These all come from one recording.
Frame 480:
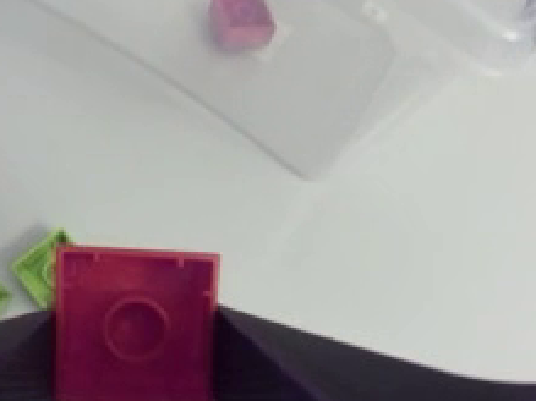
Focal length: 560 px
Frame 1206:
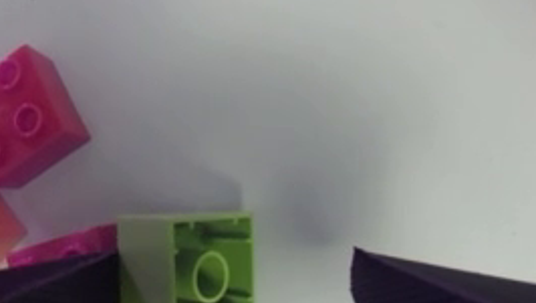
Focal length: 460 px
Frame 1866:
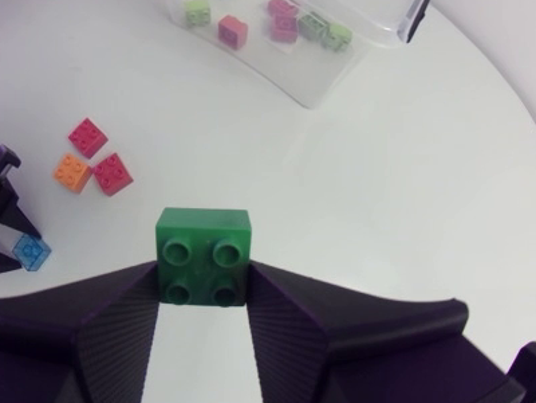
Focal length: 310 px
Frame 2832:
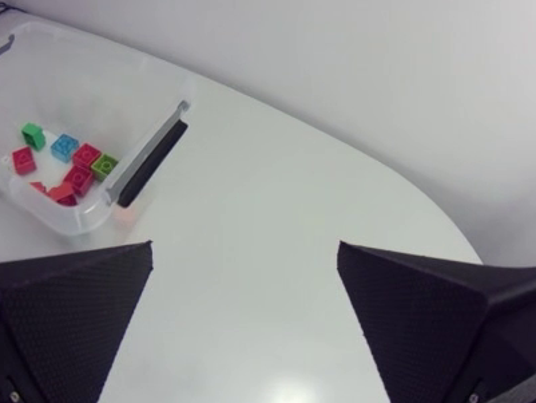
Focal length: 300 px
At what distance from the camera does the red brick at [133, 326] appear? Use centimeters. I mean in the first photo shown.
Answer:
9.7 cm.
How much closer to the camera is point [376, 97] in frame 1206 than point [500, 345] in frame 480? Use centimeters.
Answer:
18.1 cm.
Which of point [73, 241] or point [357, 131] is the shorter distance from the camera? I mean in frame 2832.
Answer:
Point [73, 241].
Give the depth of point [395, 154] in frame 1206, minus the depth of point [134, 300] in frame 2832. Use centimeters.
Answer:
4.7 cm.
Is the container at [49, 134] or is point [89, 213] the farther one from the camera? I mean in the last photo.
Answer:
The container at [49, 134].
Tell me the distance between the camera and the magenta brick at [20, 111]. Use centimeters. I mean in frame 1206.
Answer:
11.5 cm.
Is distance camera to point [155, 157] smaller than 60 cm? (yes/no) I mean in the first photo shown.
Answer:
Yes.
